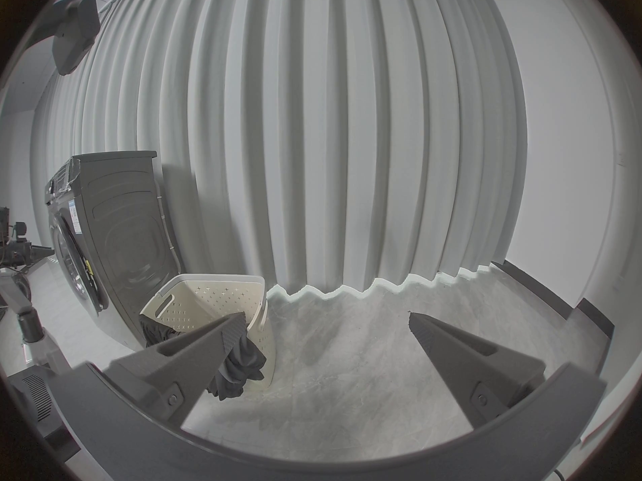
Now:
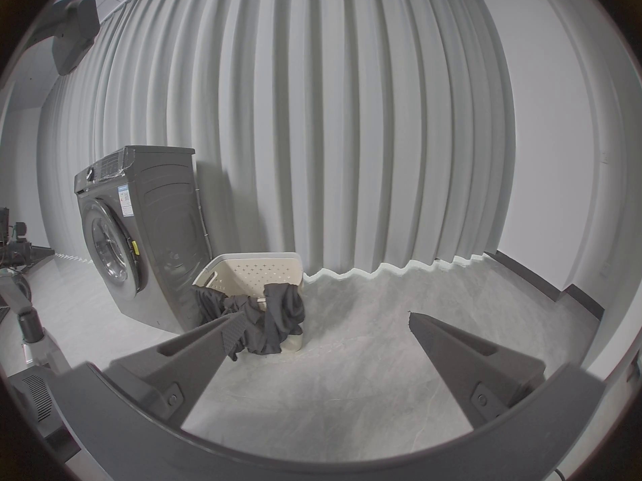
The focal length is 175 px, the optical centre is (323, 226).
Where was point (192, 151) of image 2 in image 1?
[153, 155]
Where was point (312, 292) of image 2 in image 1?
[291, 313]
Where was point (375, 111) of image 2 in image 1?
[365, 98]
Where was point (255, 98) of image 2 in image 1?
[225, 90]
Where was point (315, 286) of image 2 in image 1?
[296, 306]
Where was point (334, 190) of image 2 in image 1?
[315, 195]
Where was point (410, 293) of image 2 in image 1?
[407, 316]
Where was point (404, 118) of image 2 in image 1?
[401, 107]
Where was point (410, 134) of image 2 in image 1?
[409, 127]
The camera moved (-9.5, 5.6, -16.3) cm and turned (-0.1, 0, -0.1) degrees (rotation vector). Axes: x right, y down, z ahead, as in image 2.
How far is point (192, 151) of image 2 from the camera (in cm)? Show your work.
Match in image 1: (153, 155)
Lens distortion: too large to triangulate
Estimated depth ≈ 70.5 cm
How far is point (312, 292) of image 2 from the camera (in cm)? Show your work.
Match in image 1: (291, 313)
Lens distortion: too large to triangulate
Estimated depth ≈ 99.1 cm
